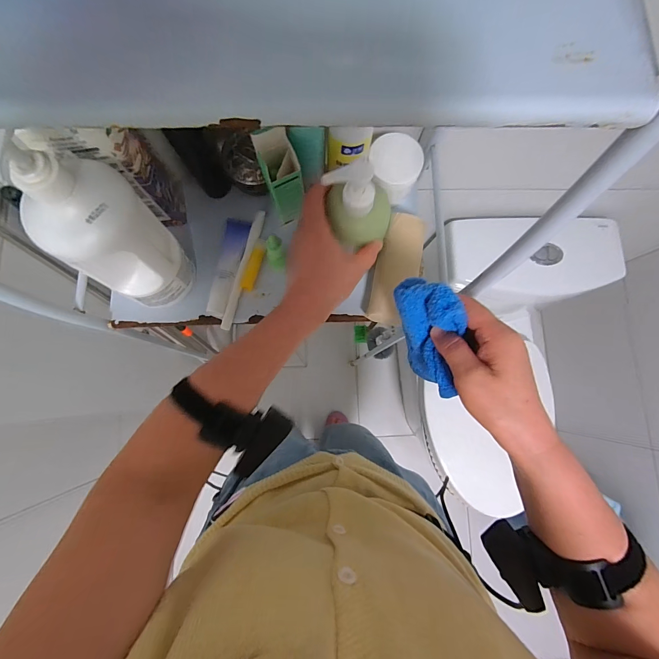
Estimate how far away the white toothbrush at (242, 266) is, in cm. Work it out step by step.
Edge pixels: (261, 211), (224, 330)
Physical size across the view ≈ 17.1 cm
Size in pixels = sqrt((261 - 224)^2 + (330 - 211)^2) = 125 px
Focal length ≈ 330 px
Distance = focal length * physical size / size in pixels = 330 * 17.1 / 125 = 45.1 cm
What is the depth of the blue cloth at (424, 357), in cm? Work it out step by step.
Edge pixels: (422, 278), (450, 399)
Physical size across the view ≈ 11.0 cm
Size in pixels = sqrt((450 - 422)^2 + (399 - 278)^2) = 124 px
Distance = focal length * physical size / size in pixels = 330 * 11.0 / 124 = 29.3 cm
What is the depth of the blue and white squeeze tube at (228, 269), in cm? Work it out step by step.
Edge pixels: (239, 219), (213, 317)
Physical size across the view ≈ 13.8 cm
Size in pixels = sqrt((239 - 213)^2 + (317 - 219)^2) = 101 px
Distance = focal length * physical size / size in pixels = 330 * 13.8 / 101 = 45.1 cm
